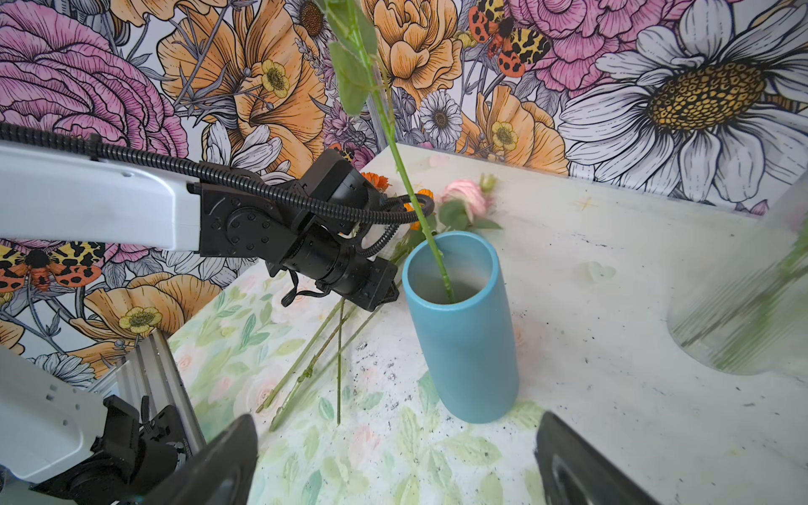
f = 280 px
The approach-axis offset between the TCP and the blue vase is 96 millimetres.
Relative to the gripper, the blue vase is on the right.
